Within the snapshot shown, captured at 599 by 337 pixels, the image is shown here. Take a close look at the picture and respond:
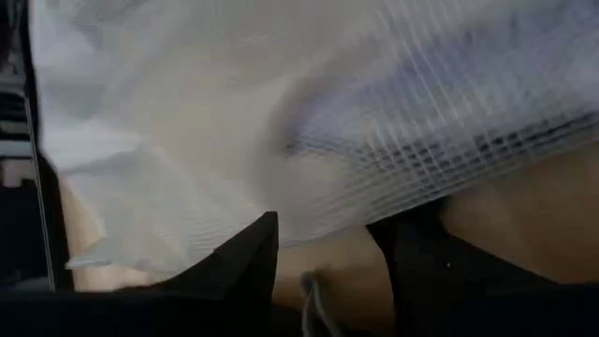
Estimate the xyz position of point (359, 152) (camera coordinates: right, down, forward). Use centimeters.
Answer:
(2.1, -0.7, 10.8)

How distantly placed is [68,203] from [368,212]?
43.3cm

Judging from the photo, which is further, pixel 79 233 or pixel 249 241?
pixel 79 233

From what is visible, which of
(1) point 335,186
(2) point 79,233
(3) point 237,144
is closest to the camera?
(1) point 335,186

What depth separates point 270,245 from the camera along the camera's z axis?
8.7 centimetres

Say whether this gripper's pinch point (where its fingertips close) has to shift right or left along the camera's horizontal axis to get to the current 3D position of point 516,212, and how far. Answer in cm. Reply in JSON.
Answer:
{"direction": "right", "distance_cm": 5.6}

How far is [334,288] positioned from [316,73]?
8.8 centimetres

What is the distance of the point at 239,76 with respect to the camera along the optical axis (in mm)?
140

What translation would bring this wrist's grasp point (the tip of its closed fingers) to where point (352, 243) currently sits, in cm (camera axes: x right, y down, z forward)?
(1.0, 1.0, 1.3)

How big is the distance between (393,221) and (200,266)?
0.202 ft

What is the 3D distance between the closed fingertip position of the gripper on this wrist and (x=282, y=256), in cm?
4.3

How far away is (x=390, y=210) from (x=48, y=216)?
0.479 metres

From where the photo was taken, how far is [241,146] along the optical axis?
141mm

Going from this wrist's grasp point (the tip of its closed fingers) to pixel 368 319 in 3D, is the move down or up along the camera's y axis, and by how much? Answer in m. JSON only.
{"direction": "down", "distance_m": 0.039}

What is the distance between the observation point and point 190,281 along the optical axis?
0.198 feet

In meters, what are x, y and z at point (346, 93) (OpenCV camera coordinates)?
(0.016, -0.028, 0.109)

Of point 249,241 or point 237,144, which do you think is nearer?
point 249,241

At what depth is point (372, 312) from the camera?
0.117 meters

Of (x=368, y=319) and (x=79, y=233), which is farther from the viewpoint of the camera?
(x=79, y=233)

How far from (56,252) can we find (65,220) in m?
0.042

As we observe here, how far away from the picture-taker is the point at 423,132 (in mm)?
97

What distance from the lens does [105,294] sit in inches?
1.38

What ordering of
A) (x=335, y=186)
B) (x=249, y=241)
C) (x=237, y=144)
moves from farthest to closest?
1. (x=237, y=144)
2. (x=335, y=186)
3. (x=249, y=241)

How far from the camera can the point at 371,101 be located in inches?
4.08

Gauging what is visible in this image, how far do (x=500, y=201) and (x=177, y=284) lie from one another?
9.4 centimetres

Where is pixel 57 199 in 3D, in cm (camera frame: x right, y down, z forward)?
(-33.8, 4.0, 41.5)

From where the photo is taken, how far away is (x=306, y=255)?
13.5 centimetres
